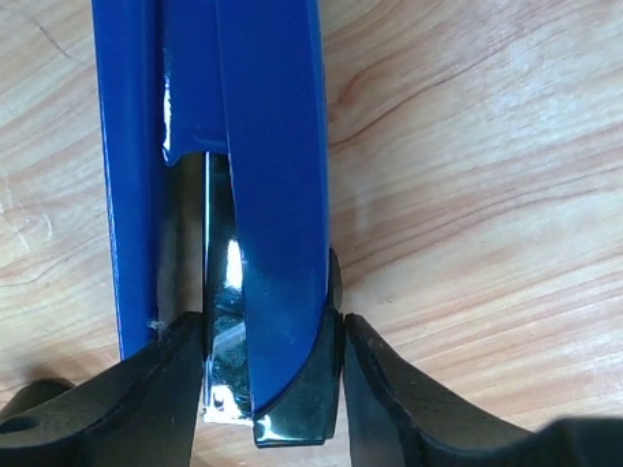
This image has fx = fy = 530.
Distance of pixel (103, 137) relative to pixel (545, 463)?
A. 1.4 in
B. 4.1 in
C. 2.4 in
B.
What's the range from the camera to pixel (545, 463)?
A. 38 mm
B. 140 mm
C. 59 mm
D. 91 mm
A.
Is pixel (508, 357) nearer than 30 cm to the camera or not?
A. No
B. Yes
B.
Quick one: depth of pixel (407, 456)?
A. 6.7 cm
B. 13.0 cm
A.
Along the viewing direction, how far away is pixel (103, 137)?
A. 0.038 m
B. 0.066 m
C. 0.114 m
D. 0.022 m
C.
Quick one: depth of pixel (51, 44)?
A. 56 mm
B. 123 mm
B.
